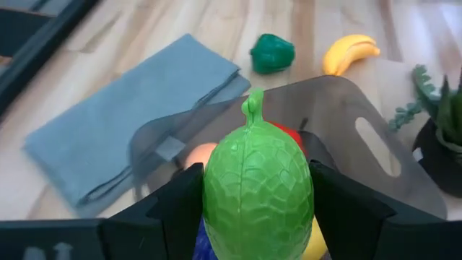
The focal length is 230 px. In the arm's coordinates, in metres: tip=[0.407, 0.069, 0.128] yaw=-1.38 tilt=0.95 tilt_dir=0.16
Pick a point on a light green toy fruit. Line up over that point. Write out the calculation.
Light green toy fruit: pixel (258, 189)
Where the gripper would land: (254, 173)
Gap right in the image ≈ -0.002 m
Gap up in the image ≈ -0.018 m
Image right, in the arm's axes = (cos(yaw), sin(yaw)) = (cos(-1.38), sin(-1.38)) = (0.190, -0.982)
Image up, in the arm's axes = (-sin(yaw), cos(yaw)) = (0.982, 0.190)
Move = gap right × image right + gap up × image up = -0.002 × (0.190, -0.982) + (-0.018) × (0.982, 0.190) = (-0.018, -0.001) m
Goal = tip + move = (0.407, 0.069) + (-0.018, -0.001) = (0.389, 0.068) m
Distance to move = √((-0.018)² + (-0.001)²) = 0.018 m
Lined up before the move (within 0.02 m)? 0.018 < 0.02, so yes
